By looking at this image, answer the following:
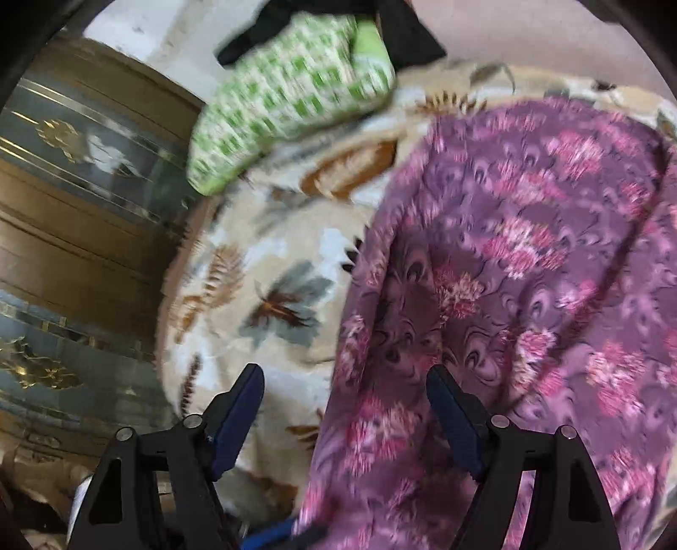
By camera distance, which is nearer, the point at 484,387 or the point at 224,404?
the point at 224,404

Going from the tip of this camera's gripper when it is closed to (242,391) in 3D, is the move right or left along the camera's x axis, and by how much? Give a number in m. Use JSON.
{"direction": "left", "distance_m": 0.039}

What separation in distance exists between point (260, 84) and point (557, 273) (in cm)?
47.4

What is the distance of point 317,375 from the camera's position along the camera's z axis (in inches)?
10.16

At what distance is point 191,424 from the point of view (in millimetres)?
70

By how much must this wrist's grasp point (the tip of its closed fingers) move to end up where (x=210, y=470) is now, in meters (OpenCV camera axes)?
(-0.039, 0.013, -0.072)

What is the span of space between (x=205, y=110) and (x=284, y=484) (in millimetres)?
709

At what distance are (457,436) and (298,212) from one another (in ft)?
1.191

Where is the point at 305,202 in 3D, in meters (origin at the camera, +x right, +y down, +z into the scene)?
(-0.053, -0.147, 0.372)

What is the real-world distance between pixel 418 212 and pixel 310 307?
158 mm

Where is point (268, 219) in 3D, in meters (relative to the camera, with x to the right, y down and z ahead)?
(-0.122, -0.137, 0.416)

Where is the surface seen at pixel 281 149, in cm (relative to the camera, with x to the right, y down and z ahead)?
(-11.4, -28.9, 43.4)

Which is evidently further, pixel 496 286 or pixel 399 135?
pixel 399 135

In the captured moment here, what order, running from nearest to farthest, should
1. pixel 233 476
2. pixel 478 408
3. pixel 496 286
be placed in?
pixel 478 408 → pixel 496 286 → pixel 233 476

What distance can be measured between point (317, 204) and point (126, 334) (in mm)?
943

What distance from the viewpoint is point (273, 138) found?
1.278ft

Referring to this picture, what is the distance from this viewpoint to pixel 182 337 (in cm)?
46.7

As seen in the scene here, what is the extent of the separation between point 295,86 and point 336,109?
74 mm

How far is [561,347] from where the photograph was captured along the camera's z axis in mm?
136

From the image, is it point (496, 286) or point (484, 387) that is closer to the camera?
point (484, 387)

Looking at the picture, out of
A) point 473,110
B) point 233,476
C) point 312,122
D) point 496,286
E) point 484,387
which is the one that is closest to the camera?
point 484,387

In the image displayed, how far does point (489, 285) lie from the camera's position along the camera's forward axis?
0.189m

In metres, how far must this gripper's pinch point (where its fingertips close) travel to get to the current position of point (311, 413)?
0.151

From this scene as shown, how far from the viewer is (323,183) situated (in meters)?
0.338

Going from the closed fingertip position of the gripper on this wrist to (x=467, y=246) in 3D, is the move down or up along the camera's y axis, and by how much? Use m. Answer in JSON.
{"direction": "up", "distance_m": 0.081}

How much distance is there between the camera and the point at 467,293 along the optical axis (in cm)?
19.3

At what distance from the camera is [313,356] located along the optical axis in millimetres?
271
